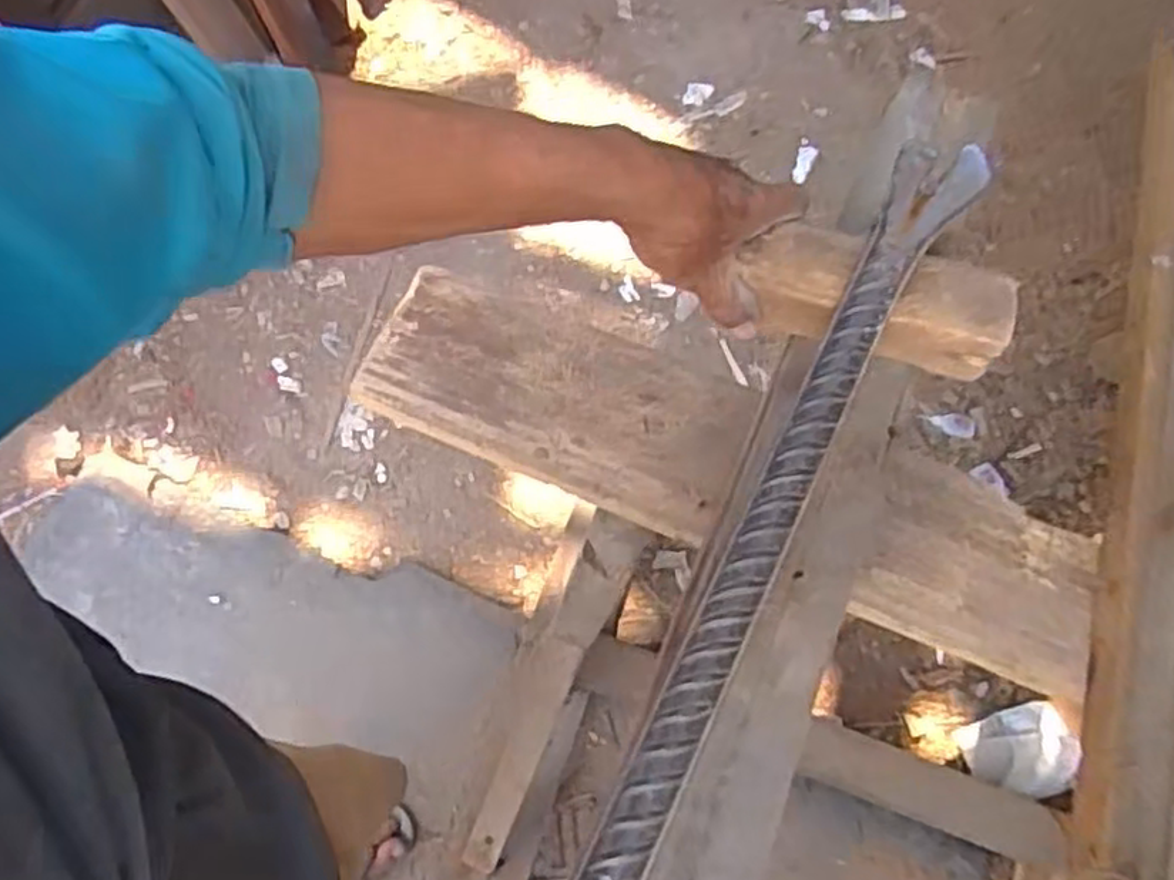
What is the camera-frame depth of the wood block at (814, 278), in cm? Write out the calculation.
Edges: (735, 264), (1014, 333)
True size parallel to the image plane: about 17.2 cm
Apparent size = sqrt((1014 - 735)^2 + (333 - 264)^2) = 287 px
Focal length: about 920 px
Distance from the camera = focal length * true size / apparent size = 920 * 17.2 / 287 = 55.1 cm
